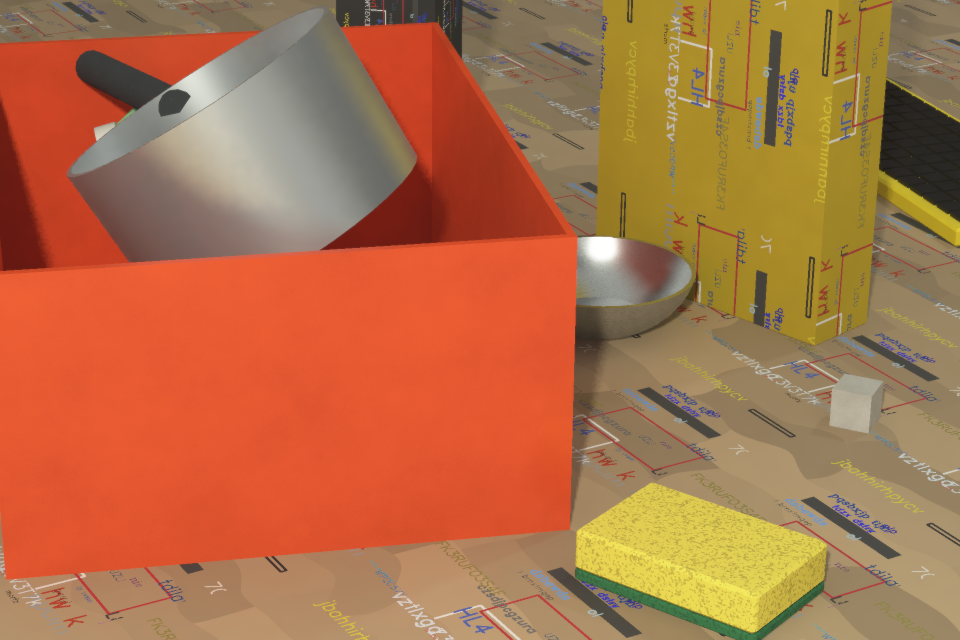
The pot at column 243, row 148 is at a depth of 1.21m.
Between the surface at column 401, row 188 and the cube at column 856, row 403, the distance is 0.38m.
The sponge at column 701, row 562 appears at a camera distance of 1.18m.
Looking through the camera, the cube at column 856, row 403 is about 1.38m away.
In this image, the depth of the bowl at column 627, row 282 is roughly 1.56m.
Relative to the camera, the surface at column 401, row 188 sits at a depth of 1.60m.
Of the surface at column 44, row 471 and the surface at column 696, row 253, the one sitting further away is the surface at column 696, row 253.
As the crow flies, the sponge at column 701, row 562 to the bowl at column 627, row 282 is 0.41m.
